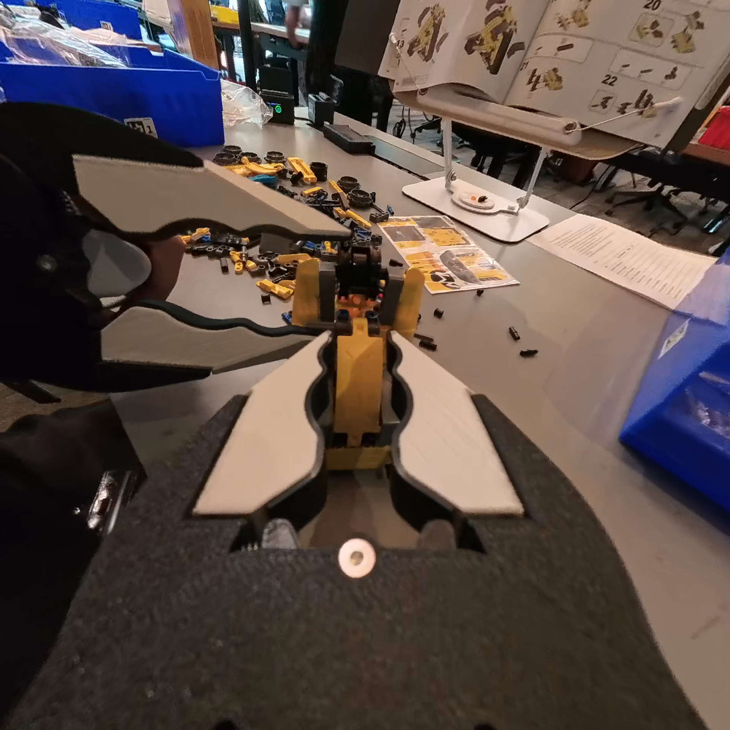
Which is farther out, the spot at <488, 724> or the spot at <385, 248>?
the spot at <385, 248>

How far apart are the spot at <366, 293> and the spot at <385, 248> in real space, point to point?
269 millimetres

Tell me the distance between the camera and the spot at <206, 218>.
121 millimetres

Which is nearer to us in this shot, the spot at <302, 86> or the spot at <366, 293>?
the spot at <366, 293>

